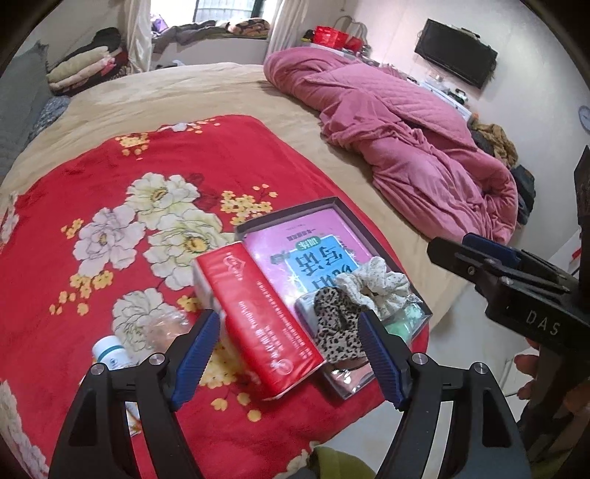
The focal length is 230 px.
1. Find the real distance, not the image one, between the spot at pixel 282,225 and the leopard scrunchie located at 339,324.
0.211 m
2. The red tissue pack located at 258,317 vs the leopard scrunchie located at 339,324, which is nearer the lens?
The red tissue pack
3. Answer this for the image: the spot at pixel 333,293 closer to the camera than the spot at pixel 197,236?
Yep
4. the camera and the spot at pixel 402,140 more than 0.25 m apart?
Yep
5. Find the distance between the red tissue pack located at 258,317 and the spot at pixel 402,140.
0.578 m
6. Find the depth of the spot at pixel 425,127.
0.602 m
7. Identify the one closer to the camera: the spot at pixel 360,195 or the spot at pixel 179,228.
The spot at pixel 179,228
